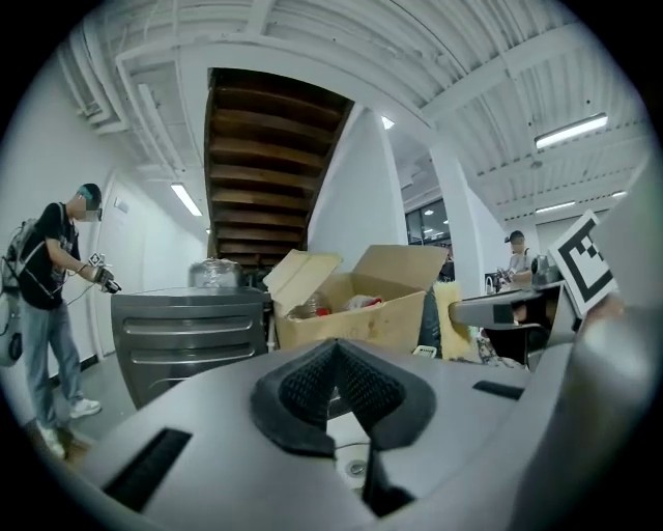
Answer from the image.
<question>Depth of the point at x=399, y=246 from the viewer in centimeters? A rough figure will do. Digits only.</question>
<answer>89</answer>
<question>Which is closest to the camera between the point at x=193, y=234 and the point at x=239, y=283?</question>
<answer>point at x=239, y=283</answer>
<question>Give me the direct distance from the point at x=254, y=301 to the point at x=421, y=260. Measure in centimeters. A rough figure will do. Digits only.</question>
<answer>74</answer>
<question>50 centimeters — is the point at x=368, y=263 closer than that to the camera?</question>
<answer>Nope.</answer>
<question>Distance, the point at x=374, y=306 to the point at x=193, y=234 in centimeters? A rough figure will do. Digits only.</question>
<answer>374</answer>
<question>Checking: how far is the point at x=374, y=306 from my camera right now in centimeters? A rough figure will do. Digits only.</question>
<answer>46</answer>
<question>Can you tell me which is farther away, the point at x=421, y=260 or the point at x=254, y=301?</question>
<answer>point at x=421, y=260</answer>
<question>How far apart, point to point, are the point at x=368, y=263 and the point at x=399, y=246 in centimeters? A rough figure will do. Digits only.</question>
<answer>23</answer>
